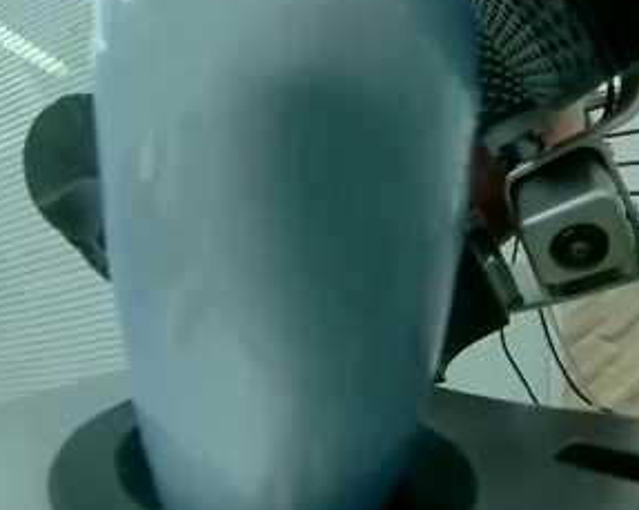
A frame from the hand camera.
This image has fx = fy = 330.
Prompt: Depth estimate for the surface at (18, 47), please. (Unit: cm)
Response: 52.7 centimeters

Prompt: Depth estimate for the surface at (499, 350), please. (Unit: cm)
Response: 89.4 centimeters

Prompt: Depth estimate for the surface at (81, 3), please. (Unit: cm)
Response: 53.6 centimeters

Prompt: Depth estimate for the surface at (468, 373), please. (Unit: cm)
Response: 88.8 centimeters

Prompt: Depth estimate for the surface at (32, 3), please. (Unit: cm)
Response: 50.5 centimeters

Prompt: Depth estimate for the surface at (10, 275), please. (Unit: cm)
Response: 64.4 centimeters

